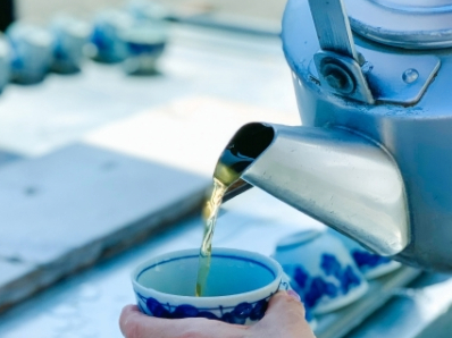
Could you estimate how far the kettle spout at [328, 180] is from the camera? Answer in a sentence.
The camera is separated from the kettle spout at [328, 180] by 0.751 m.
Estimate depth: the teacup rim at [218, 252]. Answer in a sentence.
From where the picture was taken, the teacup rim at [218, 252] is about 0.760 m away.
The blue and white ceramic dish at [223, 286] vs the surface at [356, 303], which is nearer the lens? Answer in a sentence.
Of the blue and white ceramic dish at [223, 286] and the surface at [356, 303], the camera is closer to the blue and white ceramic dish at [223, 286].
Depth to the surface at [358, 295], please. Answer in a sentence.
From where the picture was taken, the surface at [358, 295] is about 0.953 m away.
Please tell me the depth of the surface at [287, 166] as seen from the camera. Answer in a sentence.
Seen from the camera, the surface at [287, 166] lies at a depth of 0.735 m.
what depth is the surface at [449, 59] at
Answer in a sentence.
The surface at [449, 59] has a depth from the camera of 0.729 m.
